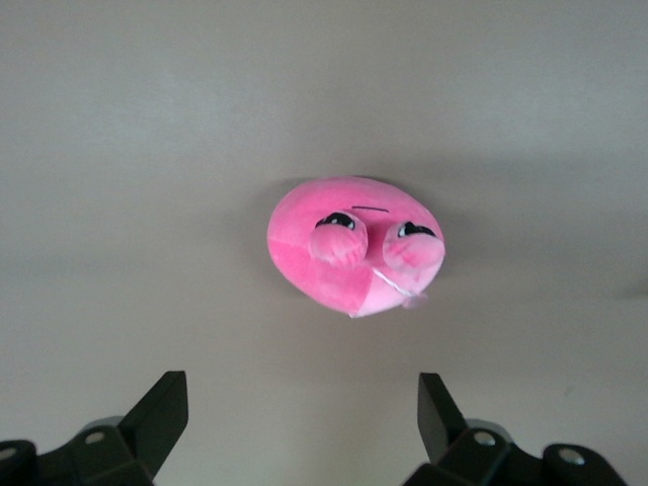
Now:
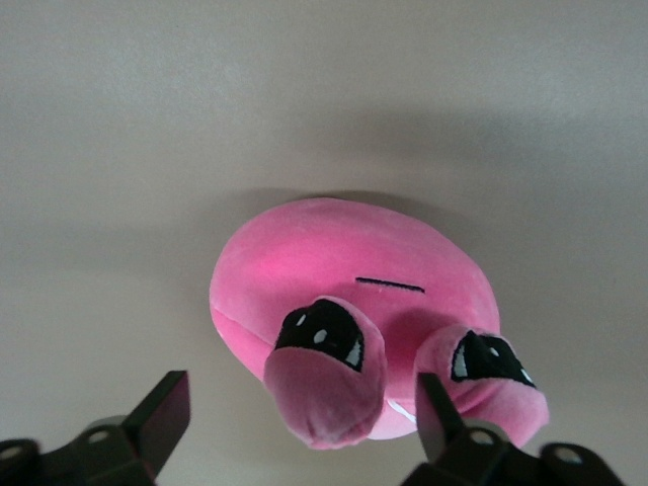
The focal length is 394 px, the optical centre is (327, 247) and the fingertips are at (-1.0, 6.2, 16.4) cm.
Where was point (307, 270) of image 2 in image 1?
[325, 205]
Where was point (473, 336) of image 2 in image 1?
[411, 223]
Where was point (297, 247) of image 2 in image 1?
[319, 195]
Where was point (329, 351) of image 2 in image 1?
[339, 224]
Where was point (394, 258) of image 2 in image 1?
[372, 196]
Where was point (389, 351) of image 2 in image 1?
[370, 238]
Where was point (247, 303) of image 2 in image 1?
[293, 229]
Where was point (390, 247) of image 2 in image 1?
[369, 191]
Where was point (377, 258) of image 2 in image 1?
[362, 197]
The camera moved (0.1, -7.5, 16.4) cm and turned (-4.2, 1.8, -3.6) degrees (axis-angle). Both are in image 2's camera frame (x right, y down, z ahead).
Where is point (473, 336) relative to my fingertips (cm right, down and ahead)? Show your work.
Match in image 1: (411, 223)
Lens distortion: small
Without the rotation = (411, 223) rotated by (4.2, -1.8, 3.6) degrees = (401, 199)
Parallax in y = 199 - 336 = -137 px
Pixels from centre = 199 - 247 = -48 px
Depth = (focal length * move down - pixels from centre * move ahead) / parallax = (394 * (-7.5) - (-48) * 16.4) / (-137) = (-2955 - (-787.2)) / (-137) = -2167.8 / (-137) = 15.8 cm
Right of the camera = (x - centre x) * depth / focal length = (473 - 327) * 15.8 / 394 = 5.9 cm
Down from the camera = (y - centre y) * depth / focal length = (336 - 247) * 15.8 / 394 = 3.6 cm
From the fingertips = (right, down, depth) - fingertips = (5.9, 3.6, 15.8) - (-1.0, 6.2, 16.4) = (6.9, -2.6, -0.6) cm
Would the fingertips close on that exact spot? no
